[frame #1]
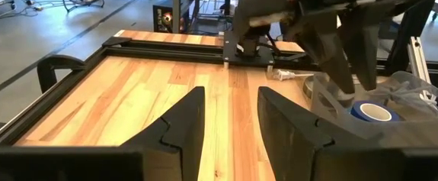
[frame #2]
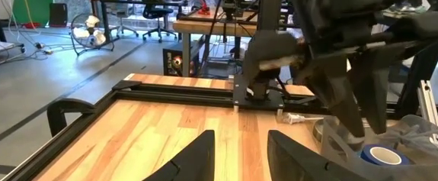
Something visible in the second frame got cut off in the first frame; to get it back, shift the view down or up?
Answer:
Up
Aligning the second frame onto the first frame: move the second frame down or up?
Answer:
Up
